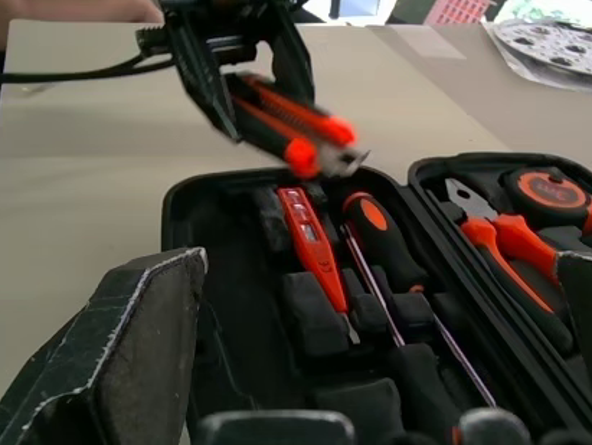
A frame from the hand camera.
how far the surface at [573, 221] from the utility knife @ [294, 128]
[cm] Approx. 18 cm
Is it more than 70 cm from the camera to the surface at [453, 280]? No
